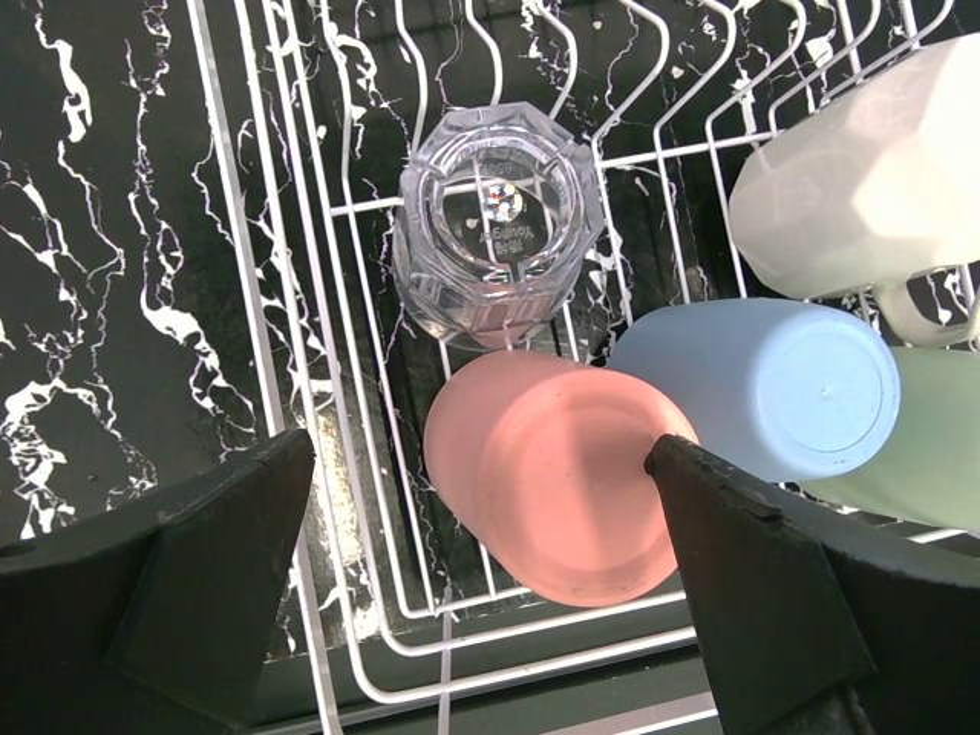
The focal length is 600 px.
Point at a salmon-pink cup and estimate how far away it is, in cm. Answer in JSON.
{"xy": [539, 440], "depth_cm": 14.3}
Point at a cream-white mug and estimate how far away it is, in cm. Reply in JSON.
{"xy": [859, 199], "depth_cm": 20.5}
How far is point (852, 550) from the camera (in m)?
0.079
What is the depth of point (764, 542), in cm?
9.4
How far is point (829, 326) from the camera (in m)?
0.182
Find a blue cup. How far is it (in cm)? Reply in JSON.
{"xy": [784, 386], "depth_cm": 18.1}
